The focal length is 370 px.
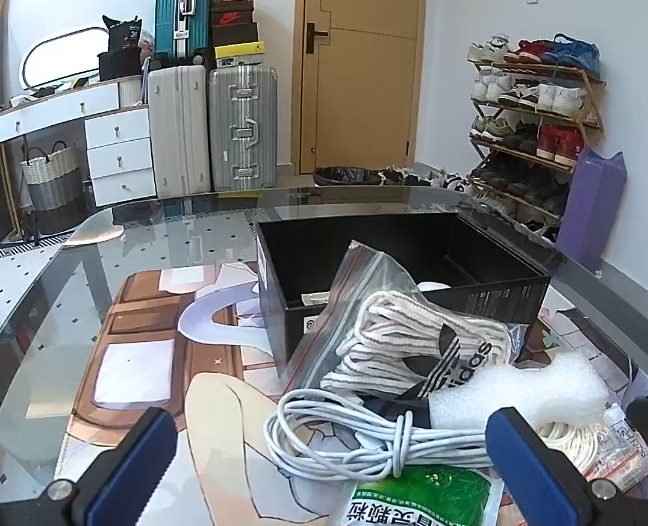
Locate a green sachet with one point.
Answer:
(419, 511)

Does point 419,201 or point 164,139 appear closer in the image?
point 419,201

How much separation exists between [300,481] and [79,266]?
1.193 feet

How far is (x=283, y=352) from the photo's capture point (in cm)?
18.9

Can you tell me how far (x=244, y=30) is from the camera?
5.470 ft

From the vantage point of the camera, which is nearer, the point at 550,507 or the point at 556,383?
the point at 550,507

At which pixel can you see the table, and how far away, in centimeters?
(34, 360), 22.3 centimeters

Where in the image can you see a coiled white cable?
[365,436]

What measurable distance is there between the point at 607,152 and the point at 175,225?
5.610ft

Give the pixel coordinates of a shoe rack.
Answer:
(533, 120)

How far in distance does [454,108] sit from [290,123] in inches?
43.06

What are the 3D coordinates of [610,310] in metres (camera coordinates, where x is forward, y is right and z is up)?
(0.323, 0.323, -0.044)

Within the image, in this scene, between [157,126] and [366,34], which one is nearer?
[157,126]

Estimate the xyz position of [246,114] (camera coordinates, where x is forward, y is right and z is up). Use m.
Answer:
(1.749, -0.391, 0.762)

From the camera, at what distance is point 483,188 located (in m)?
1.821

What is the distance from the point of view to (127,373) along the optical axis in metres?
0.221

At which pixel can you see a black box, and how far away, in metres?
(485, 288), 0.199 metres

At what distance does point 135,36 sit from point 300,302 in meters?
1.911

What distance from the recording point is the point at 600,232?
4.115 feet

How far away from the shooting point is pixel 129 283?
0.329m

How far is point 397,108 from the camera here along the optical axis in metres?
2.526

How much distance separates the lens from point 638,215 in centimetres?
114.6
